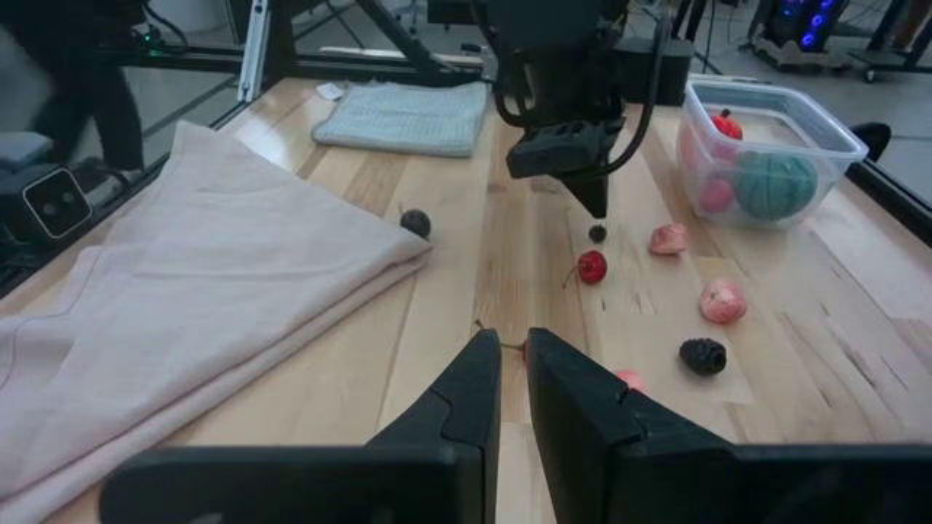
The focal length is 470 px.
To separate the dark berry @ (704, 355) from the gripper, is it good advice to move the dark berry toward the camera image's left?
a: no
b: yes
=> a: no
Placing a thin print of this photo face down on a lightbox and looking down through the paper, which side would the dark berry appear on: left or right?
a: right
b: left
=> b: left
